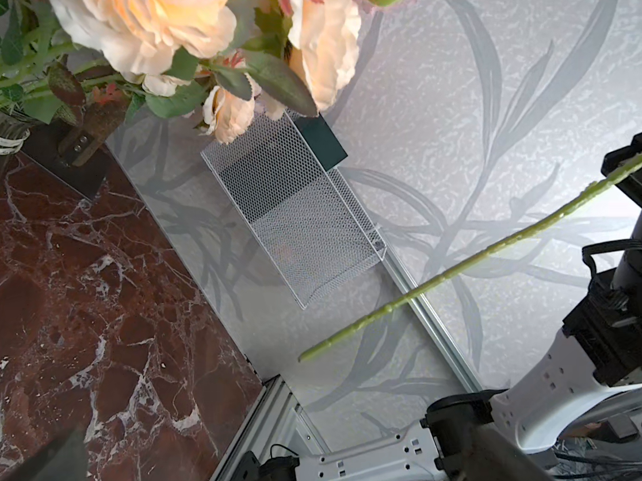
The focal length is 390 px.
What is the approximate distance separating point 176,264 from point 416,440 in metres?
0.546

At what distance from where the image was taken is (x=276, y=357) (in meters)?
0.908

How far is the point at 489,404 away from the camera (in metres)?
0.546

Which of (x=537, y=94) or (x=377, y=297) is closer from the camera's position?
(x=537, y=94)

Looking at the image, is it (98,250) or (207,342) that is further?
(207,342)

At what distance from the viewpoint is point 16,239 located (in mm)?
518

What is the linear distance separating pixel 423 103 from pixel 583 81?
0.243 metres

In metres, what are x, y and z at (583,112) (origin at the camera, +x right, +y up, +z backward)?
(0.424, 0.198, -0.686)

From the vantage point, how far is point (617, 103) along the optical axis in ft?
2.211

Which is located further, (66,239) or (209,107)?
(66,239)

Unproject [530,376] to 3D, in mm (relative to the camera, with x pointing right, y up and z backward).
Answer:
(234, -145, -476)

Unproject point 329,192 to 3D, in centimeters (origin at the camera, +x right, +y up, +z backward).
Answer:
(1.2, 8.4, -71.8)

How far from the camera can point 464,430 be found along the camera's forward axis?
52.7 cm

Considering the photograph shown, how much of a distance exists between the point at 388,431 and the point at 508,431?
16.98 inches

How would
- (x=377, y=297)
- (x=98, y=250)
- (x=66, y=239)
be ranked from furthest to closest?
(x=377, y=297)
(x=98, y=250)
(x=66, y=239)

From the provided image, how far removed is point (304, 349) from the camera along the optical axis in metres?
0.889

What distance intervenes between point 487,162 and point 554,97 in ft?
0.447

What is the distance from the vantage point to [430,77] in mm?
714

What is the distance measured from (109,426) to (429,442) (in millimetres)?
431

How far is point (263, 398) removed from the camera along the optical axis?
2.763 feet

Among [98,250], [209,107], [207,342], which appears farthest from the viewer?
[207,342]

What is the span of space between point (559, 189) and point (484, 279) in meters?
0.191

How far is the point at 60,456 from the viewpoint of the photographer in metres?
0.079
